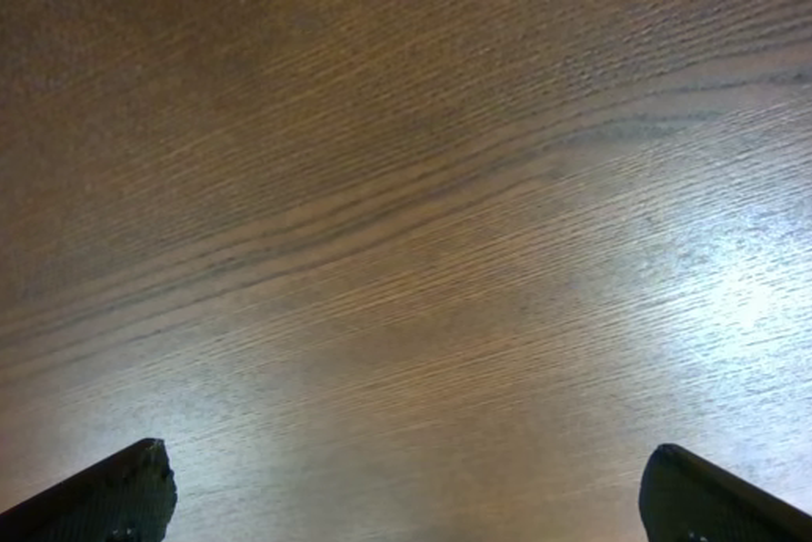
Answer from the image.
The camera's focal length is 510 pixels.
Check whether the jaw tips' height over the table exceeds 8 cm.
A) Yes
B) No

A)

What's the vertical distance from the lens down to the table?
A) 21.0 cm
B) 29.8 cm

A)

